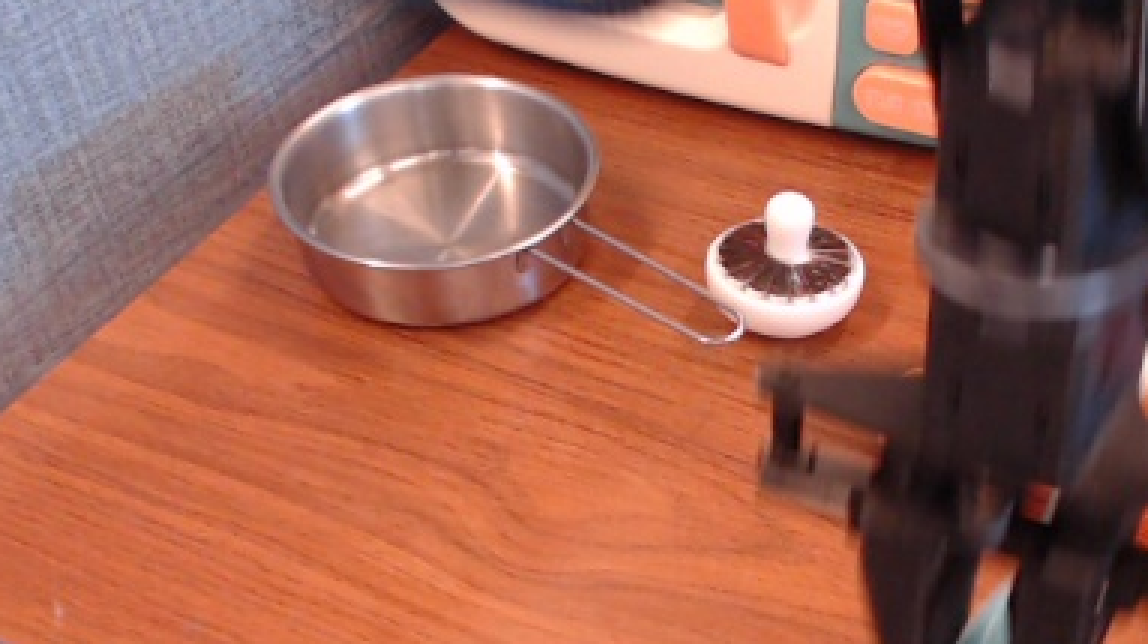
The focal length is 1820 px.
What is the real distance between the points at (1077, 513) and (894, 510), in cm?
3.6
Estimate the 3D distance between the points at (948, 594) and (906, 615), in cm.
1.6
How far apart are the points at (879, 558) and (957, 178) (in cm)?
8.4
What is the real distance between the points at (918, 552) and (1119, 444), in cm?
4.3
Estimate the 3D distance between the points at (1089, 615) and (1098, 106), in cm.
10.2
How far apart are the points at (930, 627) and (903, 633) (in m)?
0.006
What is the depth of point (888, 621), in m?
0.364
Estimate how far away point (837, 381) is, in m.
0.351
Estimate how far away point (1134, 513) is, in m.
0.325
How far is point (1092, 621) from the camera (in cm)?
33.9
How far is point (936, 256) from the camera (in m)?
0.303
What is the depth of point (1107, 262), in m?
0.301
